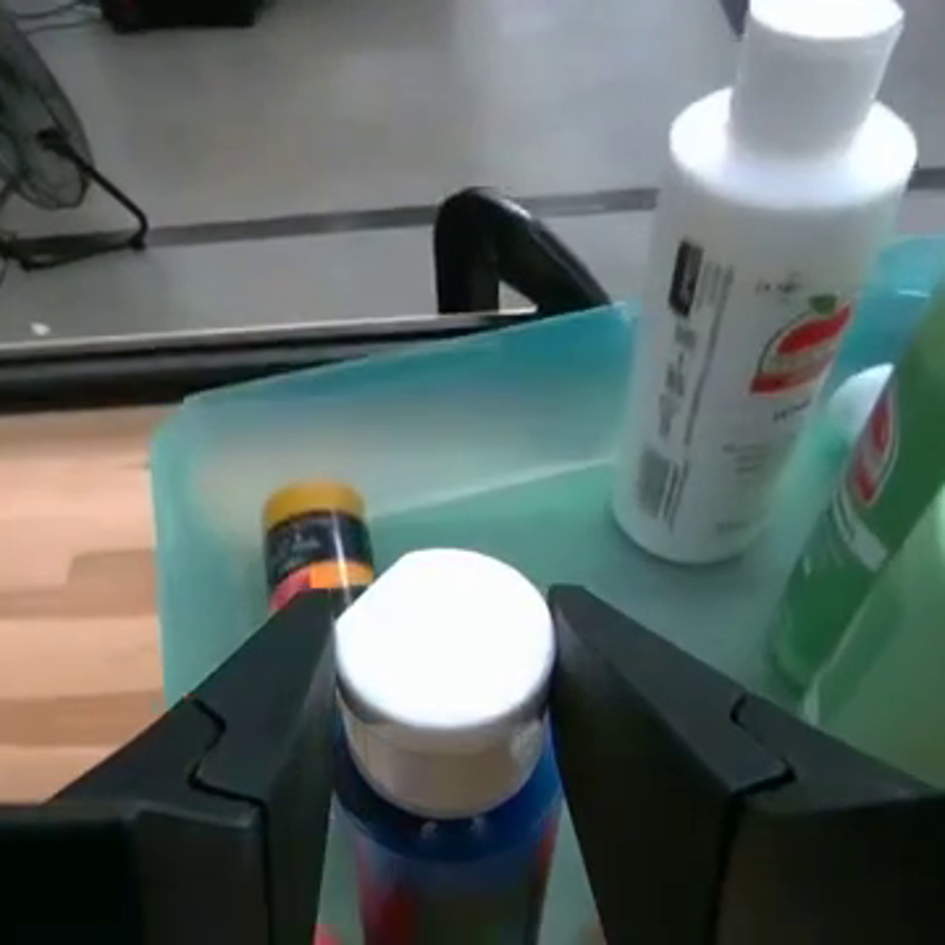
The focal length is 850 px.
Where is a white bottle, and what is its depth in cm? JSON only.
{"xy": [746, 290], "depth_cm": 18.5}
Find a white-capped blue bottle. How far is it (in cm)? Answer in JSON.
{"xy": [442, 689], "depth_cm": 9.4}
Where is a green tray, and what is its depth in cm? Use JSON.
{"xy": [297, 450], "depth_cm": 27.0}
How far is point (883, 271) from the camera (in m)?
0.265
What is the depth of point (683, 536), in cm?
26.1
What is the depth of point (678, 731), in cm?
6.7
